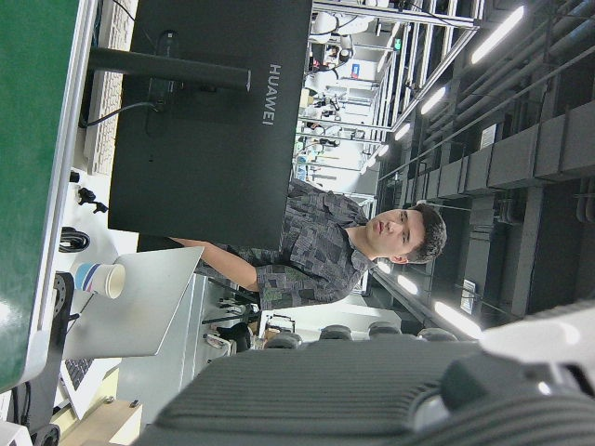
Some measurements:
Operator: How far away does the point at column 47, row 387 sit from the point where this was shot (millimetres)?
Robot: about 789 millimetres
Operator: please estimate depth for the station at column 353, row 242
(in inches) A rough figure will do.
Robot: about 48 inches
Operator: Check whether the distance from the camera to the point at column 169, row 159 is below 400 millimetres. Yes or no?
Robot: no
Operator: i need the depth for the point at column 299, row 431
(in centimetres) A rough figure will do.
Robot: about 8 centimetres
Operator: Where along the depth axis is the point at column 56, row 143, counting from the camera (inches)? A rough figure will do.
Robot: about 12 inches
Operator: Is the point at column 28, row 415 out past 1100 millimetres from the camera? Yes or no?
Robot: no
